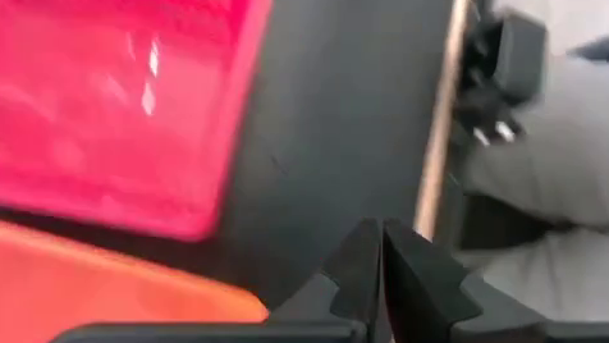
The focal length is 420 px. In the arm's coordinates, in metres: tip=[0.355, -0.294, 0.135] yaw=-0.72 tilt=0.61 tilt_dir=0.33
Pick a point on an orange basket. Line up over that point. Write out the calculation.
Orange basket: pixel (59, 293)
Spot straight below the gripper: (288, 235)
Error right in the picture: about -0.110 m
Error up in the picture: about -0.028 m
Picture right, in the arm's axes = (cos(yaw), sin(yaw)) = (cos(-0.72), sin(-0.72)) = (0.752, -0.659)
Picture up, in the arm's axes = (-sin(yaw), cos(yaw)) = (0.659, 0.752)
Move = error right * picture right + error up * picture up = -0.110 * (0.752, -0.659) + (-0.028) * (0.659, 0.752) = (-0.101, 0.051) m
New position = tip + move = (0.355, -0.294) + (-0.101, 0.051) = (0.254, -0.243) m
Length of the move = sqrt((-0.101)^2 + 0.051^2) = 0.113 m
Lined up before moving (within 0.02 m)? 0.113 >= 0.02, so no
